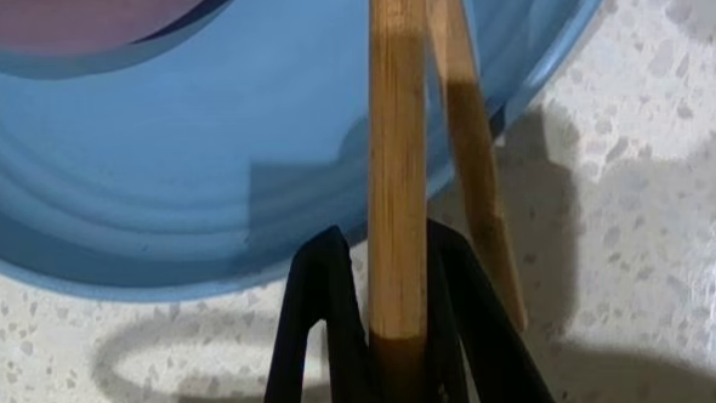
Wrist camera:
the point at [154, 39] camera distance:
19.3 centimetres
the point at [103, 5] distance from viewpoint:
15.5 centimetres
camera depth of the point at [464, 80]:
15.4 centimetres
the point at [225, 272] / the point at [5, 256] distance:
5.0 centimetres
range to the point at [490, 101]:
16.0 centimetres
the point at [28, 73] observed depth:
20.0 centimetres
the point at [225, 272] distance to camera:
16.2 centimetres
